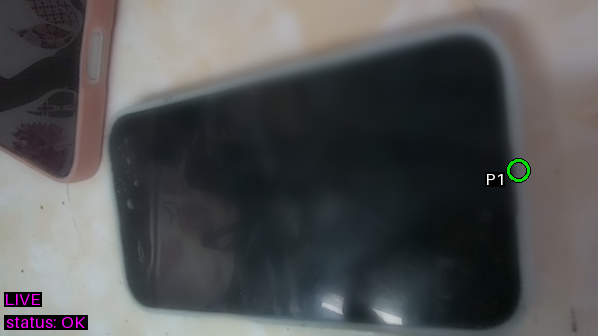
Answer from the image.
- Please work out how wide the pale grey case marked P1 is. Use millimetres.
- 76 mm
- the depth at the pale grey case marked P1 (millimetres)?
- 101 mm
